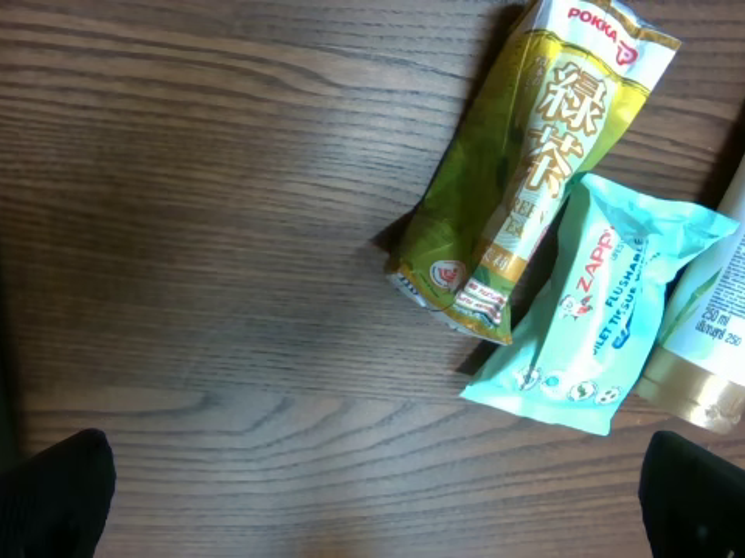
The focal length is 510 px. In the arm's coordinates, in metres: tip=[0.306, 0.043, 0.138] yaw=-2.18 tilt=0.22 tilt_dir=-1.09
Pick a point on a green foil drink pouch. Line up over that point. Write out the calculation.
Green foil drink pouch: pixel (585, 59)
Where the gripper would land: (335, 270)
Error right in the image ~ 0.084 m
Error up in the image ~ 0.087 m
Image right, in the arm's axes = (cos(yaw), sin(yaw)) = (cos(-2.18), sin(-2.18)) = (-0.572, -0.820)
Image up, in the arm's axes = (-sin(yaw), cos(yaw)) = (0.820, -0.572)
Move = error right * image right + error up * image up = 0.084 * (-0.572, -0.820) + 0.087 * (0.820, -0.572) = (0.023, -0.119) m
Goal = tip + move = (0.306, 0.043) + (0.023, -0.119) = (0.329, -0.076) m
Length of the move = sqrt(0.023**2 + (-0.119)**2) = 0.121 m
Lined up already (within 0.02 m)? 0.121 >= 0.02, so no
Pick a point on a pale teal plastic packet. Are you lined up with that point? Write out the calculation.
Pale teal plastic packet: pixel (557, 378)
Where the gripper would land: (335, 270)
Error right in the image ~ 0.102 m
Error up in the image ~ -0.046 m
Image right, in the arm's axes = (cos(yaw), sin(yaw)) = (cos(-2.18), sin(-2.18)) = (-0.572, -0.820)
Image up, in the arm's axes = (-sin(yaw), cos(yaw)) = (0.820, -0.572)
Move = error right * image right + error up * image up = 0.102 * (-0.572, -0.820) + (-0.046) * (0.820, -0.572) = (-0.096, -0.057) m
Goal = tip + move = (0.306, 0.043) + (-0.096, -0.057) = (0.210, -0.014) m
Length of the move = sqrt((-0.096)**2 + (-0.057)**2) = 0.112 m
Lined up (within 0.02 m)? 0.112 >= 0.02, so no
